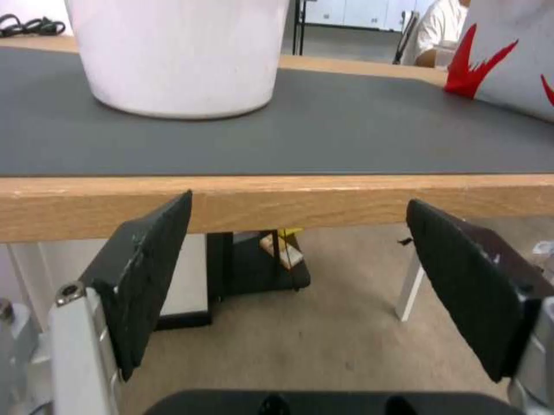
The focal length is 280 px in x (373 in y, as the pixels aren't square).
(1) Checking: how far is the bowl at (179, 54) from my camera right now? Report lengths in cm. Number only.
Solution: 23.5
(2) please estimate depth for pixel (198, 123)
Report lengths in cm. Number only.
Solution: 26.7
(3) nearer the camera? pixel (470, 27) or pixel (294, 147)
Solution: pixel (294, 147)
(4) What is the distance between pixel (198, 123) and the bowl at (179, 54), measured point to point? Report lengths in cm. Number only.
Solution: 4.9
(5) Are the camera and pixel (384, 183) less than 37 centimetres apart? Reply YES or NO.
Solution: YES.
